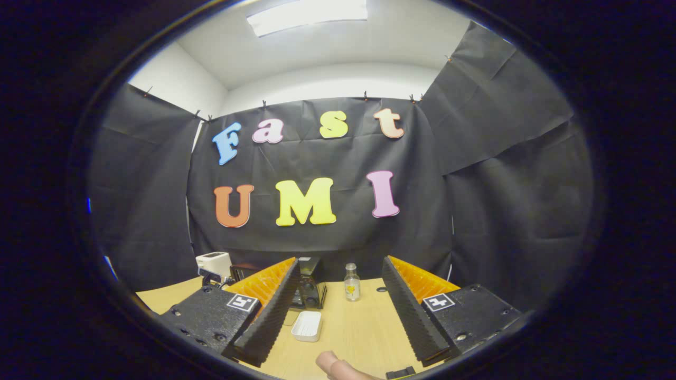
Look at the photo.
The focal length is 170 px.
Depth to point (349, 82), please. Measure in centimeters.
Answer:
143.2 cm
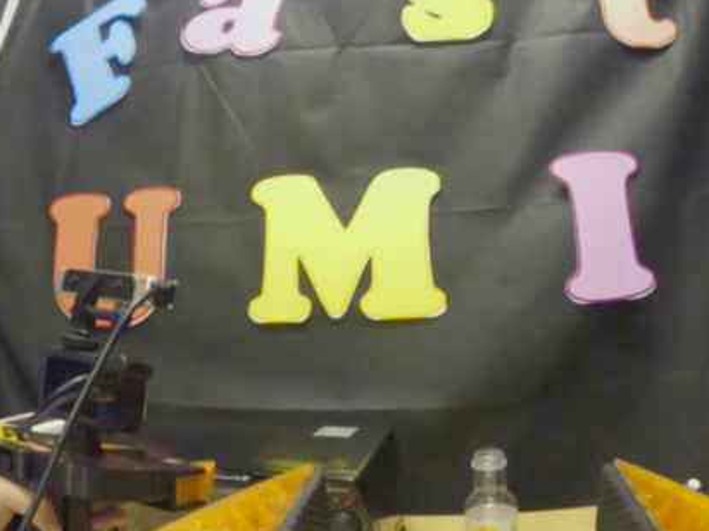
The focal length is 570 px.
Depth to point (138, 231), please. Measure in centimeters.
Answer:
102.6 cm
